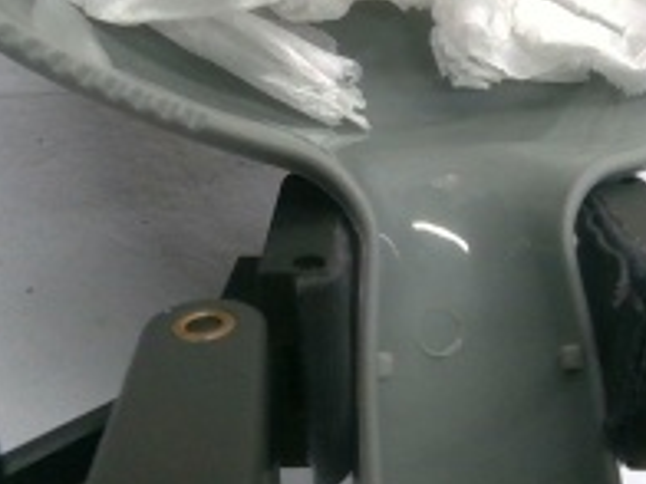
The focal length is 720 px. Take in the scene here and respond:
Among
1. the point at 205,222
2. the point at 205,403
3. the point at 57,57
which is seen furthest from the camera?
the point at 205,222

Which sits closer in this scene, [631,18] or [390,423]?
[390,423]

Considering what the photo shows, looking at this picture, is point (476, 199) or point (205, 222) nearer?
point (476, 199)

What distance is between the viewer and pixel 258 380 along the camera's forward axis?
0.067 m

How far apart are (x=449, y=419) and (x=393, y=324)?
0.53 inches

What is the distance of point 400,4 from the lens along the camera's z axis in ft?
0.359

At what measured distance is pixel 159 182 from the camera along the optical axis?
148mm

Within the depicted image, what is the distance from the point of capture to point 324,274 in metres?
0.077

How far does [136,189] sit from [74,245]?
0.017 metres

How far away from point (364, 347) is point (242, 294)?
0.67 inches

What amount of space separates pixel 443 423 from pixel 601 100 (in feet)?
0.192

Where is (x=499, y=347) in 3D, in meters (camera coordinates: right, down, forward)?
(0.021, 0.012, 0.082)

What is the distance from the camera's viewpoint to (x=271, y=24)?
0.343 ft

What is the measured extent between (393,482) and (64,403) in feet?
0.239

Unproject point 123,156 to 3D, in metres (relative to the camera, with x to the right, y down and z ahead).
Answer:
(-0.039, -0.017, 0.149)

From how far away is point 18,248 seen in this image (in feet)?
0.448

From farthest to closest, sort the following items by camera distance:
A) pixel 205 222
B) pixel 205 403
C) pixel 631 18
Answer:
1. pixel 205 222
2. pixel 631 18
3. pixel 205 403

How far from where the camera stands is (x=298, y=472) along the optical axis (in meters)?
0.127

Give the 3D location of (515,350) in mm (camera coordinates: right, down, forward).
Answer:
(23, 13, 81)

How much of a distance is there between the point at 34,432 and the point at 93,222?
0.040 meters

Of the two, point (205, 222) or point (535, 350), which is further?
point (205, 222)

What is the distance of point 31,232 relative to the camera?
13.8 cm

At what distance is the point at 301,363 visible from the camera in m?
0.078
